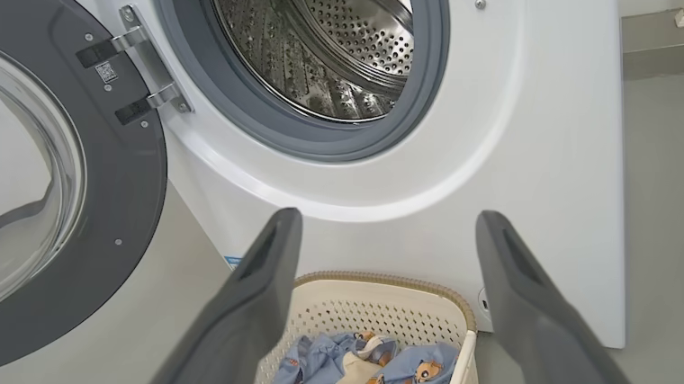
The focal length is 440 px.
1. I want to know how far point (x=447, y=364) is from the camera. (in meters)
I'd estimate 0.469 meters.
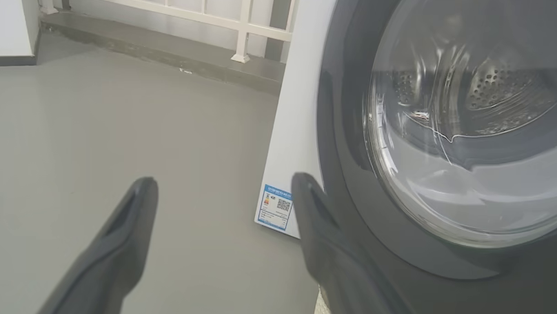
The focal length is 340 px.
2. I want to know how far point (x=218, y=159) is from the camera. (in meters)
I'd estimate 0.993 meters.
